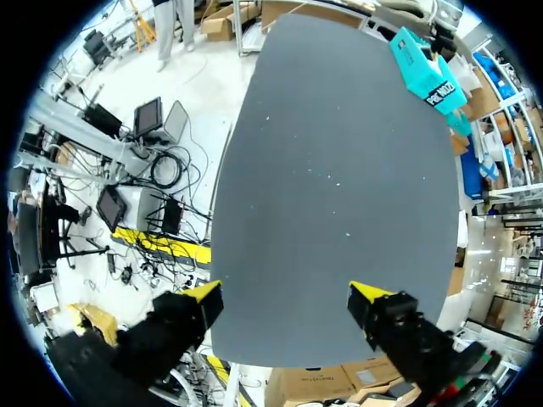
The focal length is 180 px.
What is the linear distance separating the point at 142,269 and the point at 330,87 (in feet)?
4.69

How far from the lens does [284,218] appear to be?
31.1cm

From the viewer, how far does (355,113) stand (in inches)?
13.30

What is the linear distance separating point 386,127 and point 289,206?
1.042 ft

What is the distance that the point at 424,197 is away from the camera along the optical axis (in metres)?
0.35

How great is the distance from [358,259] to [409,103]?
50.7 centimetres

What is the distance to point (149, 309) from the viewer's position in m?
0.95

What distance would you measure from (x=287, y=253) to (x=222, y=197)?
0.500ft

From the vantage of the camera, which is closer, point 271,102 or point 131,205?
point 271,102

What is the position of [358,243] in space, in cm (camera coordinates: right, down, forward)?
(14.7, 5.3, 32.2)

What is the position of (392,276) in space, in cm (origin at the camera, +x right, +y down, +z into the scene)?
(24.5, 13.5, 32.8)

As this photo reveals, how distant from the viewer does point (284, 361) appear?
29.8 centimetres

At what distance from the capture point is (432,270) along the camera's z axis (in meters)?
0.34

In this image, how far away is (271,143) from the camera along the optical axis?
1.035 ft

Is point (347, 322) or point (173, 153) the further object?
point (173, 153)

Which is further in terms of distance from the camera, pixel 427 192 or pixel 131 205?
pixel 131 205

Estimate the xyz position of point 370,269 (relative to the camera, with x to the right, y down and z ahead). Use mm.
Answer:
(179, 108, 323)

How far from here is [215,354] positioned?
286 mm

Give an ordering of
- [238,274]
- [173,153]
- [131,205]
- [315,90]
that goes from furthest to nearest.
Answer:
[173,153]
[131,205]
[315,90]
[238,274]

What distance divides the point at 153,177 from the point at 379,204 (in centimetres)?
114.9

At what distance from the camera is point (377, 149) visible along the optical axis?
33.8 centimetres

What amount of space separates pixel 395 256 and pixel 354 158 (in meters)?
0.23

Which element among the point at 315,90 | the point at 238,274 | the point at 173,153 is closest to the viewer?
the point at 238,274
